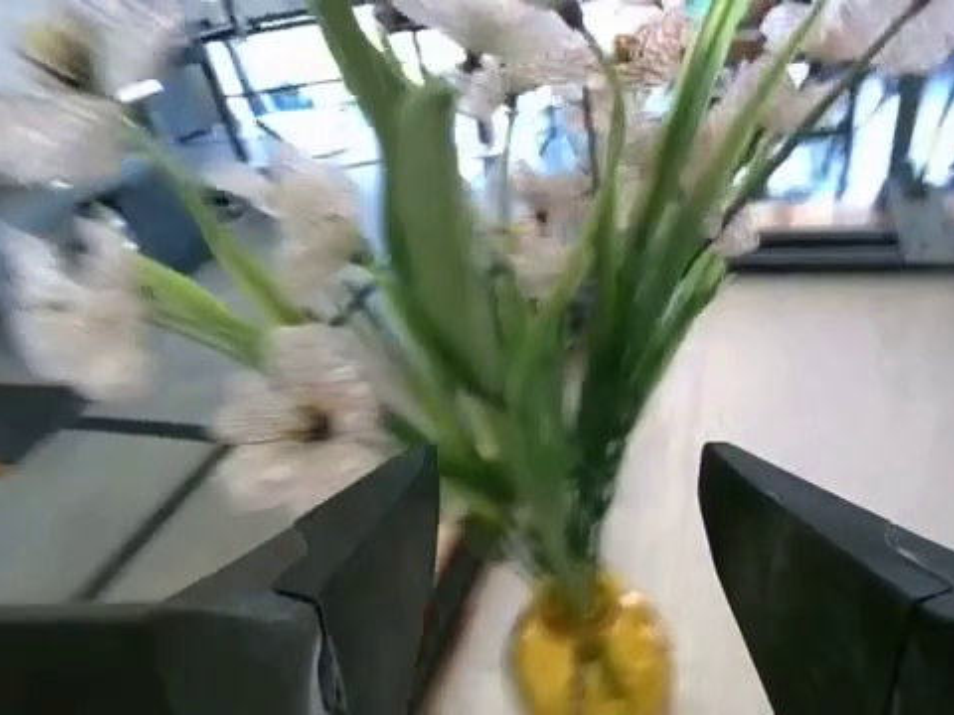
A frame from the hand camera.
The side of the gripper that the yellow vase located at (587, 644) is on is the right.
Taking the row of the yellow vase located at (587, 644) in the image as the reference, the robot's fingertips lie above it.
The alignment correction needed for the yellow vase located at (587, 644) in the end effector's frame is 1.8cm to the right and 12.0cm down.
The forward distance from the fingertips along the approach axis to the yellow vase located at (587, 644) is 8.8cm.
